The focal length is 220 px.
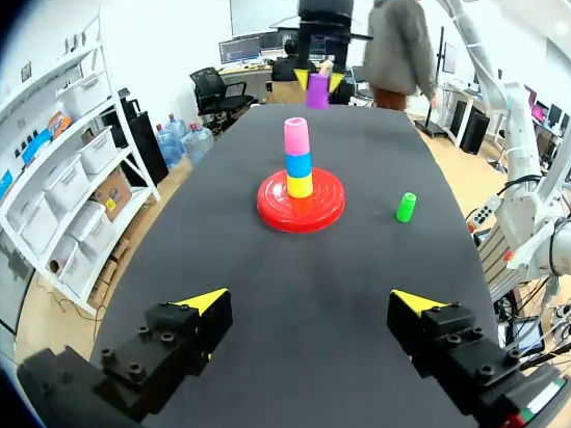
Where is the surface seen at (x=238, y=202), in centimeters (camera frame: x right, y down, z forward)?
(-9.9, -2.5, 45.6)

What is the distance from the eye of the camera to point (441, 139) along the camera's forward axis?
2170 mm

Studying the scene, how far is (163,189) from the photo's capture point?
5.988 ft

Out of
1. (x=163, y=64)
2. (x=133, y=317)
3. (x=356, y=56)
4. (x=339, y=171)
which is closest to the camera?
(x=133, y=317)

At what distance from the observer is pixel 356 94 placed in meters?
1.794

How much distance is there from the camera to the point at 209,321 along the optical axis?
0.087 m

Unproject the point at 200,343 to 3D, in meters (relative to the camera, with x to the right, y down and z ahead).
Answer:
(-0.037, 0.053, 0.074)

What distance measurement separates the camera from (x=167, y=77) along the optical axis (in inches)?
76.92

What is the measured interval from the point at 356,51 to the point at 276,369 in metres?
3.520

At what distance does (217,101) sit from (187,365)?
2.557 metres

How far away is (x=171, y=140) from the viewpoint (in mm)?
1966

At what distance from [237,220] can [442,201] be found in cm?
44.2

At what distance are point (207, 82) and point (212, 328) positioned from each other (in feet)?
8.789

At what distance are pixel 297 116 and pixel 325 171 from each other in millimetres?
419

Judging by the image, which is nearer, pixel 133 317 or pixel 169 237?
pixel 133 317

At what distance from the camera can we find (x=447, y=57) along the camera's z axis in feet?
5.140

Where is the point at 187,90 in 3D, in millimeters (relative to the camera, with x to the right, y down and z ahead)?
(-1329, -1598, 2353)

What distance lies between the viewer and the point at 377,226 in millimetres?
371

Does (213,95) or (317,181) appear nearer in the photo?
(317,181)

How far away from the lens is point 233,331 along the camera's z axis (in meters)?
0.267

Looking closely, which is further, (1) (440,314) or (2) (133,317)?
(2) (133,317)

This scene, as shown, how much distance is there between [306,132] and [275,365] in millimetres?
341

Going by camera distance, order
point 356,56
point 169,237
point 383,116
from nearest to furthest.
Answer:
point 169,237 → point 383,116 → point 356,56
